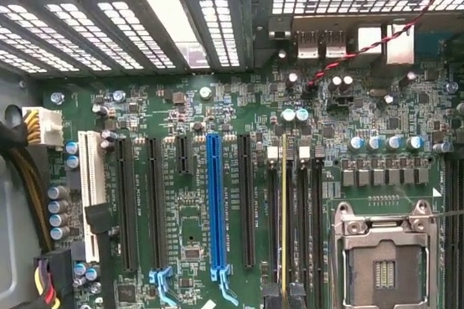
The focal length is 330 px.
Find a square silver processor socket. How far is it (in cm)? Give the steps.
Pixel: (384, 266)
Edges: (330, 266), (437, 267)
Size in pixels = √((437 - 330)² + (267 - 266)²) = 107 px
Physical size ≈ 7.7 cm
Distance = focal length × physical size / size in pixels = 330 × 7.7 / 107 = 23.7 cm
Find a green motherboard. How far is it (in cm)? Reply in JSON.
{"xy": [193, 120], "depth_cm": 22.6}
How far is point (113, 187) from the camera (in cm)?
22.7
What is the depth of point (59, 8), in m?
0.133
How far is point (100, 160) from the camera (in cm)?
22.0
